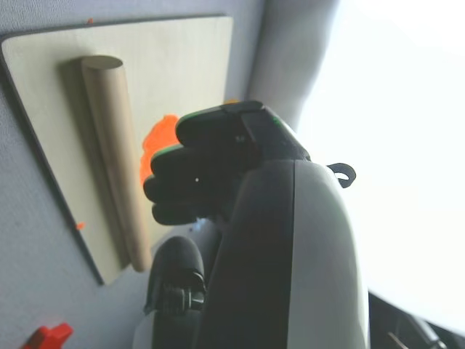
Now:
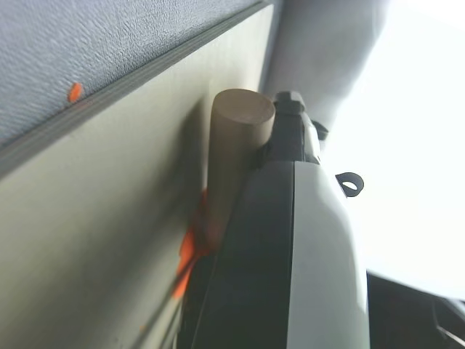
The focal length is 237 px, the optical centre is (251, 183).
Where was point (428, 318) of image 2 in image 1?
[388, 330]
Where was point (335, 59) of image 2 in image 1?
[298, 65]
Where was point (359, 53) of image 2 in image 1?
[314, 61]
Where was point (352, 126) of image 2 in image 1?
[315, 121]
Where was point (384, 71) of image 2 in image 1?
[335, 77]
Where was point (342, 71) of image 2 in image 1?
[304, 75]
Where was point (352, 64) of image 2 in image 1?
[310, 69]
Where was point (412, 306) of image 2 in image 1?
[376, 318]
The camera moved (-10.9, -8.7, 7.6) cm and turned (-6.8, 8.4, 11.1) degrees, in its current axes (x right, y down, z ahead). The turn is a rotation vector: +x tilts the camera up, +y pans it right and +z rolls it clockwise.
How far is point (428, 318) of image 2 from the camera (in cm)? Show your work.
Match in image 1: (388, 330)
Lens distortion: too large to triangulate
Estimated depth: about 47.0 cm
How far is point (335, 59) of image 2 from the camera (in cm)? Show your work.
Match in image 1: (298, 65)
Lens distortion: small
With the camera's turn undone = (298, 65) rotated by (6.8, -8.4, -11.1) degrees = (237, 25)
Parallax in x = 237 - 335 = -98 px
Pixels from centre = 237 - 251 = -14 px
Depth = (focal length * move right - pixels from centre * move ahead) / parallax = (237 * (-10.9) - (-14) * 7.6) / (-98) = (-2583.3 - (-106.4)) / (-98) = -2476.9 / (-98) = 25.3 cm
